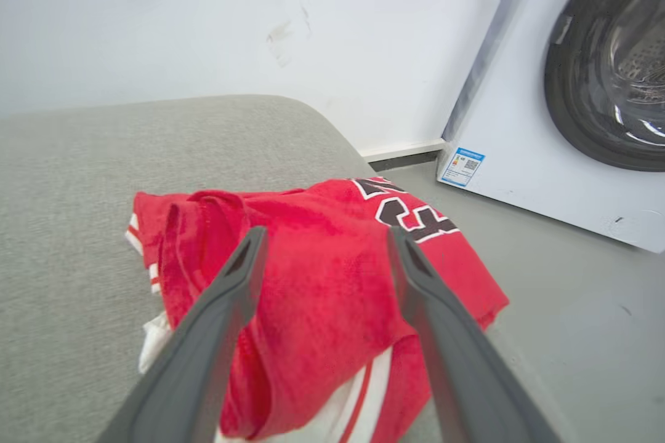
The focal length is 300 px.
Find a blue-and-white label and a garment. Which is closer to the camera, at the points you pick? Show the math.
Blue-and-white label: at (467, 160), depth ≈ 79.8 cm
Garment: at (327, 323), depth ≈ 14.1 cm
Comparison: 14.1 < 79.8
Answer: garment
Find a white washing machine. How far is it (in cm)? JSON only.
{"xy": [582, 131], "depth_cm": 64.9}
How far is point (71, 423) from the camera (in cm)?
12.6
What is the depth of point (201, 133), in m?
0.297
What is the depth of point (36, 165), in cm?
23.0
